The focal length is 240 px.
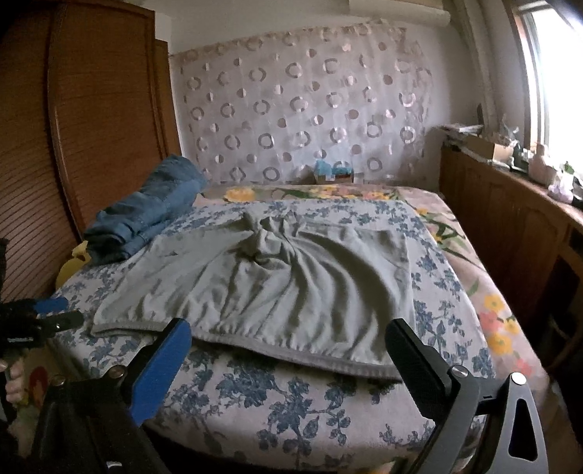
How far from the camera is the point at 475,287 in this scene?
0.56 meters

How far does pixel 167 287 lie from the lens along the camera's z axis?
0.29m

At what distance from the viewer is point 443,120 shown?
1.66 m

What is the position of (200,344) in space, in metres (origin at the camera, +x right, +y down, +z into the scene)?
(-0.092, 0.107, 0.215)

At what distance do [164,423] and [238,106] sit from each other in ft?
7.35

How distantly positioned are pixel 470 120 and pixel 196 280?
2468 mm

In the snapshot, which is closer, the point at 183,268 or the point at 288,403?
the point at 288,403

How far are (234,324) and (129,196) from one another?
414 millimetres

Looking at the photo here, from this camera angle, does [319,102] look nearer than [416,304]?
No

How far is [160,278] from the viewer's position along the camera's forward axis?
12.50 inches

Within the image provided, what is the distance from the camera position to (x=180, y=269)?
0.34 metres

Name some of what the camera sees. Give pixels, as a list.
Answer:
- wooden wardrobe [56, 144]
- wooden cabinet [524, 230]

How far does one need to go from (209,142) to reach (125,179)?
126.7 centimetres

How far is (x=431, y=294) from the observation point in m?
0.25

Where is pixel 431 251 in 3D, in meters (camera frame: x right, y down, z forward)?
(0.214, 0.019, 0.325)

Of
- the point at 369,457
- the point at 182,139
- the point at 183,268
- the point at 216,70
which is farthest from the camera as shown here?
the point at 182,139

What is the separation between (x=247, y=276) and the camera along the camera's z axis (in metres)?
0.29

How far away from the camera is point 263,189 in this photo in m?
1.44
